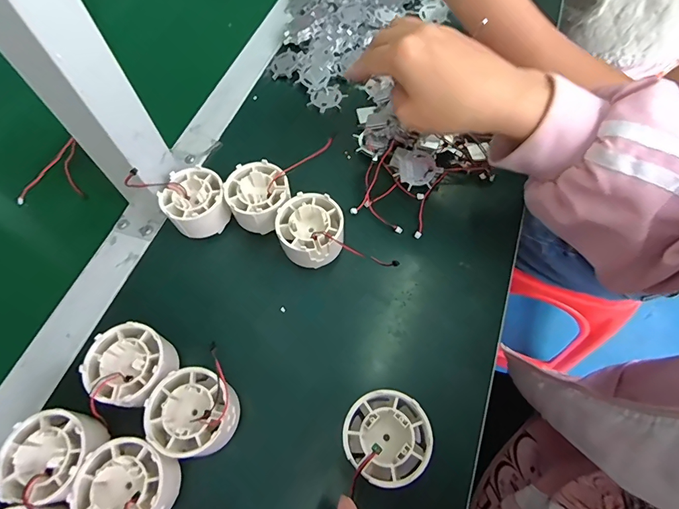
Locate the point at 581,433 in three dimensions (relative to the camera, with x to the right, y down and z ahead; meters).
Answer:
(0.193, 0.143, 0.320)

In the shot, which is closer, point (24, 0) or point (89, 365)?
point (24, 0)

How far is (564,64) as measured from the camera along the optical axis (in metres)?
0.345

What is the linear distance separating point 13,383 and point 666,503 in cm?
43.2

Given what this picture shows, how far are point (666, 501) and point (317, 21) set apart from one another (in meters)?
0.505

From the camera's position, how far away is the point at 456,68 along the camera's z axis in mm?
261

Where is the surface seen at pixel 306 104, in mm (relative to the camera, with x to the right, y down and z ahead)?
(-35, -158, 422)

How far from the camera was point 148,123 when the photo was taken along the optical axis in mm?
314

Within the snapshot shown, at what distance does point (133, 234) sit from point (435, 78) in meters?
0.280

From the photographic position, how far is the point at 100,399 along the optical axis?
257 mm

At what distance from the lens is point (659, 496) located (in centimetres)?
22.3

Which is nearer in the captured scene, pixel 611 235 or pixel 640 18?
pixel 611 235

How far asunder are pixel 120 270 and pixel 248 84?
243 millimetres

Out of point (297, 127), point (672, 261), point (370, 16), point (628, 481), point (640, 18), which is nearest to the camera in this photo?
point (628, 481)

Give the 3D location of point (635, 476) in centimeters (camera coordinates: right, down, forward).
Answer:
(18.2, 13.7, 24.7)

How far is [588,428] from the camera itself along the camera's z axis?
0.318 meters

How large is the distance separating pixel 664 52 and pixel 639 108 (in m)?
0.749

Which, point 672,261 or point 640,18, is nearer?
point 672,261

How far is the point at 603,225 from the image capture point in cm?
26.6

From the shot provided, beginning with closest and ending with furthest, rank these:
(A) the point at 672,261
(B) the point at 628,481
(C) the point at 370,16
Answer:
(B) the point at 628,481, (A) the point at 672,261, (C) the point at 370,16

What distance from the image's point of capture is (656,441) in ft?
0.842

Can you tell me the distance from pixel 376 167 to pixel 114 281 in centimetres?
24.7

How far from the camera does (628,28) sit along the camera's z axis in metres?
0.746
